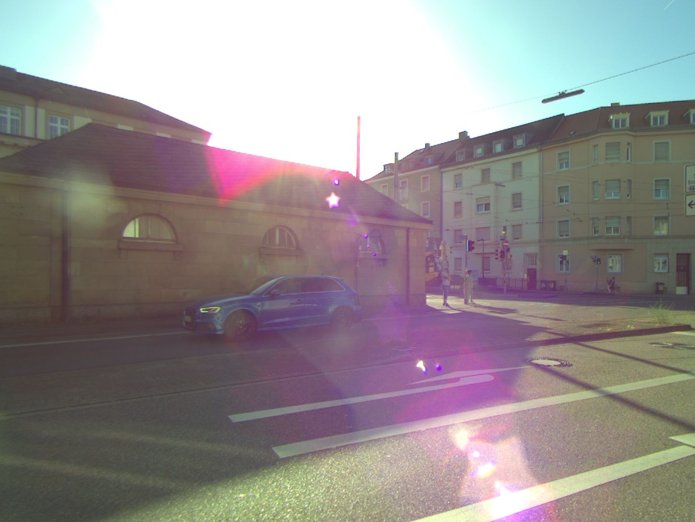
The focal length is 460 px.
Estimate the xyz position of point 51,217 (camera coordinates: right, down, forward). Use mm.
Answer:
(-7536, -1057, 12364)

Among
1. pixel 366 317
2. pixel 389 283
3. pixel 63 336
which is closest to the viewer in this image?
pixel 63 336

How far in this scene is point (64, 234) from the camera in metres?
12.5

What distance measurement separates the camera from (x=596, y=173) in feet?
138

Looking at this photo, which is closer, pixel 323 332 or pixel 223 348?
pixel 223 348

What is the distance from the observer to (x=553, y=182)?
45927mm

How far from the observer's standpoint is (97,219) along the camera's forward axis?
13021 millimetres

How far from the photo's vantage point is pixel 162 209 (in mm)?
14041

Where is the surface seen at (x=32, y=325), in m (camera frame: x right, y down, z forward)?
(-7.26, 1.45, 11.18)

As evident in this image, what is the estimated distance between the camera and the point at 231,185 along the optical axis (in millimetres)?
15721

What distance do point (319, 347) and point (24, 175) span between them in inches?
346

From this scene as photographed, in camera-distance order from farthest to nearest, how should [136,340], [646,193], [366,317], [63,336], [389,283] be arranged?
[646,193] → [389,283] → [366,317] → [63,336] → [136,340]

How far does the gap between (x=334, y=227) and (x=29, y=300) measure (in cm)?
974

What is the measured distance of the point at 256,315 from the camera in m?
10.3

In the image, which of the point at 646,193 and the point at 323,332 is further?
the point at 646,193

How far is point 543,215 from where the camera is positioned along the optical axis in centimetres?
4680

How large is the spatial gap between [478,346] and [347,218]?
35.4 ft

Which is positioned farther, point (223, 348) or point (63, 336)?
point (63, 336)

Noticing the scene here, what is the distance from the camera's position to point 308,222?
56.4 feet

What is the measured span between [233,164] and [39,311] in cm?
772

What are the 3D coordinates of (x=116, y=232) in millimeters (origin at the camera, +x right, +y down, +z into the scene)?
(-6386, -747, 13298)

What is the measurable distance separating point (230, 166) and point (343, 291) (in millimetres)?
7694

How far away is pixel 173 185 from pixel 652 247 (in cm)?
4347
